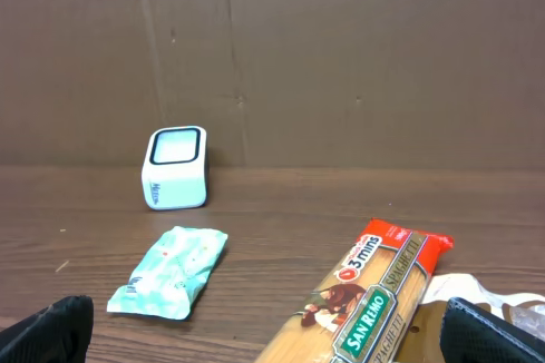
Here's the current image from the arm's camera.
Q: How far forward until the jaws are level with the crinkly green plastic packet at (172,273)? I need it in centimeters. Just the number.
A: 21.4
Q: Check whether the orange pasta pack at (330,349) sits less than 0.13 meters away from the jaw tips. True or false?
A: False.
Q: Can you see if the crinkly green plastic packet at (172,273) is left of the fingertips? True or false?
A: True.
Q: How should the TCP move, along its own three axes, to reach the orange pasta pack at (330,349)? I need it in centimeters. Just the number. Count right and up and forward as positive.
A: (4.7, -14.4, 11.5)
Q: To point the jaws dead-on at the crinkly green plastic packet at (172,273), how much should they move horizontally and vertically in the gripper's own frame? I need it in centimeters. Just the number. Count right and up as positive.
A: (-9.2, -15.6)
